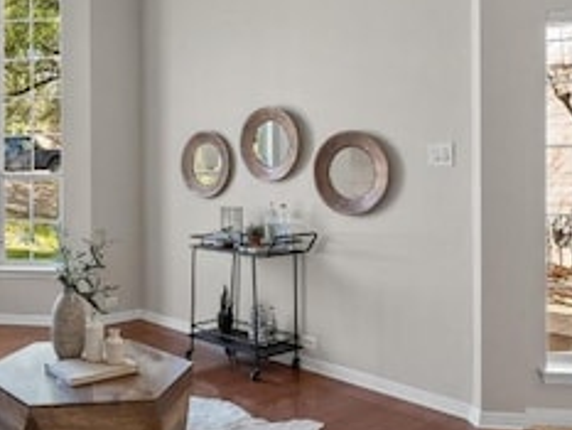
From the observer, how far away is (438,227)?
14.4 feet

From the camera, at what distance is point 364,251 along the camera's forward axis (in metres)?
4.71

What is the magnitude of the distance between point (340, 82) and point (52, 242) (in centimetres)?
270

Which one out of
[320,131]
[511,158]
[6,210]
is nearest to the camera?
[511,158]

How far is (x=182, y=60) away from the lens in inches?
227

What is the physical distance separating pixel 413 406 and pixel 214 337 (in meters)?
1.33

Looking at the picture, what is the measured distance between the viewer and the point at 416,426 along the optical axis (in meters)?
4.12

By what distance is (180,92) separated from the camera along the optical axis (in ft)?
19.1

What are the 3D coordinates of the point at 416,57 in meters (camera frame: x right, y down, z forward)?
(0.68, -0.88, 4.40)

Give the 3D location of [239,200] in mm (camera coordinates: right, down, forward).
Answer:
(-349, -108, 5420)

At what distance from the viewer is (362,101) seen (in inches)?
184

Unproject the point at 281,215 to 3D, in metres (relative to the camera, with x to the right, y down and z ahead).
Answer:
(-0.06, -0.01, 5.10)

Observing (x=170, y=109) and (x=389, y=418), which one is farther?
(x=170, y=109)

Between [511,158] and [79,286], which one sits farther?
[511,158]

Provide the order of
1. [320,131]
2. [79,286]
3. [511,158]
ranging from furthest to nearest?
[320,131] > [511,158] > [79,286]

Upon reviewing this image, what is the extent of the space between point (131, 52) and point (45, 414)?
4.01 metres

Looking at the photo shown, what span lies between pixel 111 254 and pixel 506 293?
308cm

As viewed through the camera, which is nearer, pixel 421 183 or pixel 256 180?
pixel 421 183

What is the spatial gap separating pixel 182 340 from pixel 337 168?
182cm

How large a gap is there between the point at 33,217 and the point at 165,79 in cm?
155

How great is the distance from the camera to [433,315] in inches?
174

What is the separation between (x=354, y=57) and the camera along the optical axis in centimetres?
469

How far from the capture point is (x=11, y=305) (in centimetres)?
583
